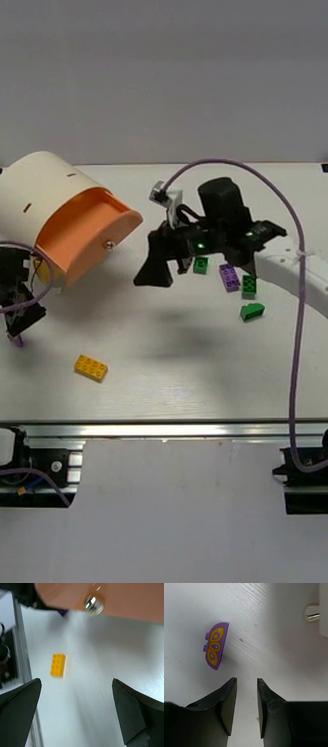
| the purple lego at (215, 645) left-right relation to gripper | left |
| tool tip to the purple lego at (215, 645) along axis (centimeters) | 4.4 |
